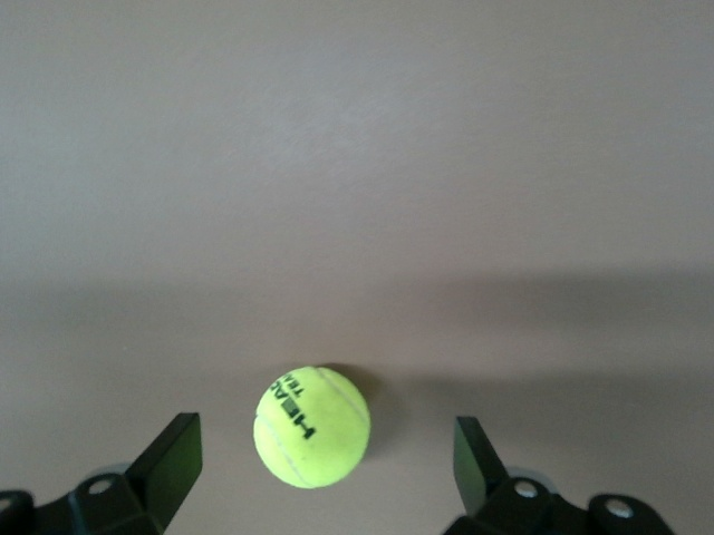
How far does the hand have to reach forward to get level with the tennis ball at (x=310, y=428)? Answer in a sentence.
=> Moving straight along its axis, the tool tip reaches the level of the tennis ball at (x=310, y=428) after 0.072 m.
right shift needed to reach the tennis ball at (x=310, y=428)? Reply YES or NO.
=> NO
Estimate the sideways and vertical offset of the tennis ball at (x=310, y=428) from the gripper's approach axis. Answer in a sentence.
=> It's 0.016 m left and 0.037 m down in the gripper's frame.
